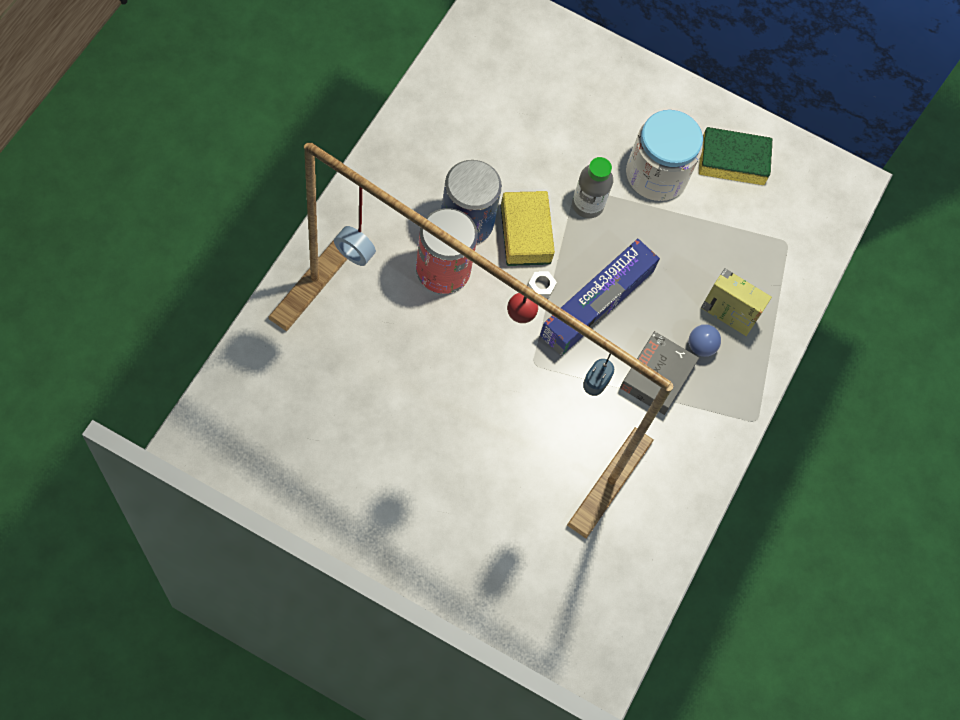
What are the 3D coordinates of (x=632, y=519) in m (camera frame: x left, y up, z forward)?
(-0.193, -0.202, 1.777)

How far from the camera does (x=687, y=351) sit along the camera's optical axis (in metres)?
1.843

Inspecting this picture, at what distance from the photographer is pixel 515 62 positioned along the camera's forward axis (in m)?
2.020

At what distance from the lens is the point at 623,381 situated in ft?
5.968

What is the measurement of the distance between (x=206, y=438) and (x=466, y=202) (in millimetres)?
446

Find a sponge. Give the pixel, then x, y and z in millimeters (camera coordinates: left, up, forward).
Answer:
(527, 228), at (-64, 176, 1880)

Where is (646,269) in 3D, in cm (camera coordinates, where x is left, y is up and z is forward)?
(-22.1, 12.0, 186.4)

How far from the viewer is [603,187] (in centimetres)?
186.4

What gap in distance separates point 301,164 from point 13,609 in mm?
980

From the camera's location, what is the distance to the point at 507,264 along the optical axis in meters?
1.892

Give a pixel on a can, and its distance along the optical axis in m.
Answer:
(442, 260), 1.776 m

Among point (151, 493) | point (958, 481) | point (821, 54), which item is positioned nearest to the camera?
point (151, 493)

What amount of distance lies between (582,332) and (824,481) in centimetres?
123.0

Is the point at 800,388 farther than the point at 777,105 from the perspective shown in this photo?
Yes

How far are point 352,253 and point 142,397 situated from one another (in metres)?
0.973

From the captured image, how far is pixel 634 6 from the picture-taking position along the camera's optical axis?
232.2 centimetres

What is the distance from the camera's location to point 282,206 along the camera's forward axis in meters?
2.681

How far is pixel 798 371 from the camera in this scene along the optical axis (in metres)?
2.649

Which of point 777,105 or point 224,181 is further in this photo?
point 224,181
